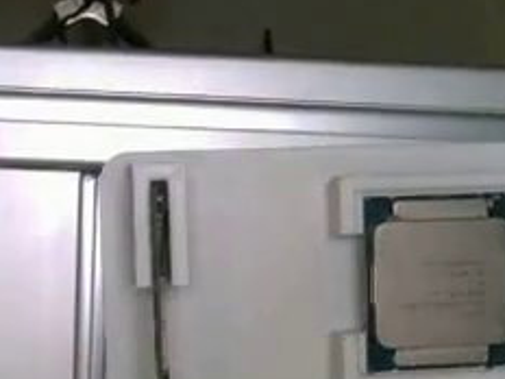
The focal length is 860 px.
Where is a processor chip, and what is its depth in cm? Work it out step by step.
Pixel: (438, 251)
Opposite edges: (437, 197), (441, 367)
Apparent size = sqrt((441 - 437)^2 + (367 - 197)^2) = 170 px
True size: about 5.1 cm
Distance from the camera = focal length * true size / apparent size = 860 * 5.1 / 170 = 25.8 cm
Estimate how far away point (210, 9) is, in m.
1.107
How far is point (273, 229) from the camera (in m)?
0.264
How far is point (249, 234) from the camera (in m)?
0.264
